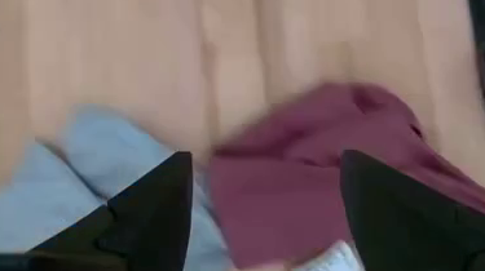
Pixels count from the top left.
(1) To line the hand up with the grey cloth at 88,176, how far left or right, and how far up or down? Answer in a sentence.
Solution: Lining up the fingers on the grey cloth at 88,176 means moving them 10.8 cm to the left and 10.4 cm down.
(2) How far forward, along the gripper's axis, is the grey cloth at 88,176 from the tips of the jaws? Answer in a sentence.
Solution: Along where the gripper points, the separation between its tips and the grey cloth at 88,176 is 16.4 cm.
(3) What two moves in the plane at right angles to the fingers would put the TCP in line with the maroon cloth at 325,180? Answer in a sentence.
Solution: To center the maroon cloth at 325,180 on the tool axis, the gripper moves 6.3 cm to the right and 10.9 cm down.
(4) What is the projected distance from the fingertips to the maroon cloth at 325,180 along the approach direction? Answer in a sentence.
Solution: Depth-wise, along the approach, the maroon cloth at 325,180 lies in front of the fingers by 16.9 cm.
